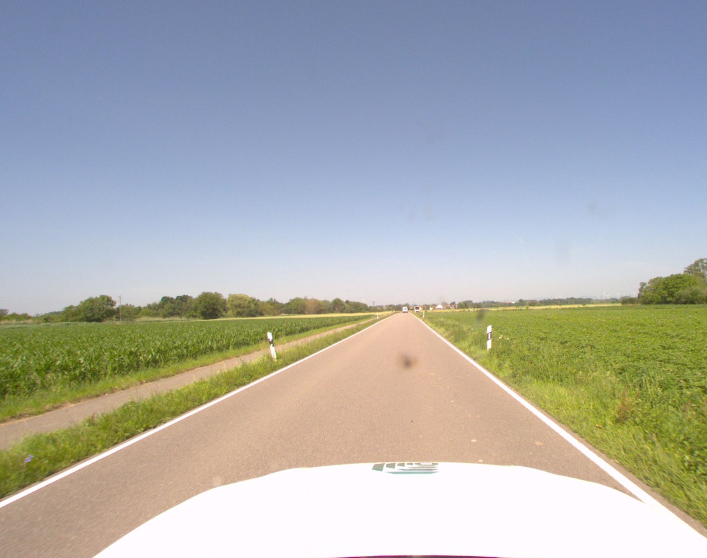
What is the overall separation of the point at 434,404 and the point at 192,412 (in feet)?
13.1

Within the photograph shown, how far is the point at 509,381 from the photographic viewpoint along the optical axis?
8.07 meters

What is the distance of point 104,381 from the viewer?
1203 centimetres

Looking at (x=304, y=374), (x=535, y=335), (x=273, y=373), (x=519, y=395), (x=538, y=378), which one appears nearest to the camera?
(x=519, y=395)

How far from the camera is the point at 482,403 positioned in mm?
6191

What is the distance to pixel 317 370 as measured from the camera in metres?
11.0

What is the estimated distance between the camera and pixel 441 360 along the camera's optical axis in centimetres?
1178

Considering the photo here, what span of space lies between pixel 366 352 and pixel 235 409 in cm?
848

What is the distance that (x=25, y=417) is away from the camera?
880 centimetres

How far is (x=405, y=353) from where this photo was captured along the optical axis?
13.7 m

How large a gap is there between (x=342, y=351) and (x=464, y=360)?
5.75 metres

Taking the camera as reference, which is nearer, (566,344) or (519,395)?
(519,395)

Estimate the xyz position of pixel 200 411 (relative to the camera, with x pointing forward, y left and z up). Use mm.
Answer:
(6922, 2486, -2182)

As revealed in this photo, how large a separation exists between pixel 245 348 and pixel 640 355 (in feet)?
59.1

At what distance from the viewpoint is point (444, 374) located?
911 centimetres

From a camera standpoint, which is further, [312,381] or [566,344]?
[566,344]

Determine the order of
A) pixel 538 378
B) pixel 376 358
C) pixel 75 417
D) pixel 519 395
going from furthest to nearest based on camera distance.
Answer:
pixel 376 358 → pixel 75 417 → pixel 538 378 → pixel 519 395

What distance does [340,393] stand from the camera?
294 inches

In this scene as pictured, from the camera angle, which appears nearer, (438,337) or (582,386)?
(582,386)

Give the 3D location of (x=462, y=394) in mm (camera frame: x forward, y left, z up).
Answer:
(6994, -1972, -2039)

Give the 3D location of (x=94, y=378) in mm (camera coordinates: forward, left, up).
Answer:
(12596, 7415, -2897)

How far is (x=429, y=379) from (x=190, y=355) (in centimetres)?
1260

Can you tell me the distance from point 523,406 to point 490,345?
22.9 feet
